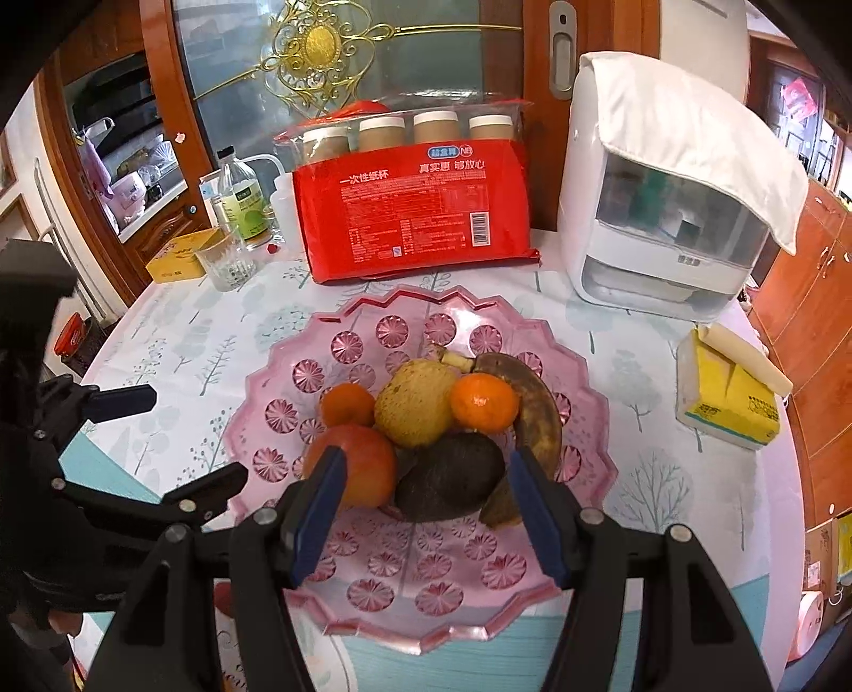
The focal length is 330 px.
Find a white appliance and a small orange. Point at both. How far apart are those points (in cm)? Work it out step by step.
White appliance: at (679, 183), depth ≈ 21.0 cm
Small orange: at (483, 402), depth ≈ 20.0 cm
Difference across the image ≈ 29.5 cm
Depth difference = 21.0 − 20.0 = 1.0 cm
Distance = √(difference across the image² + depth difference²) = √(29.5² + 1.0²) = 29.5 cm
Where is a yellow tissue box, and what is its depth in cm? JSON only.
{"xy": [702, 380], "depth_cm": 22.7}
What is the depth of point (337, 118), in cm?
30.0
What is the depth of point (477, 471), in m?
0.200
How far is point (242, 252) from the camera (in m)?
0.419
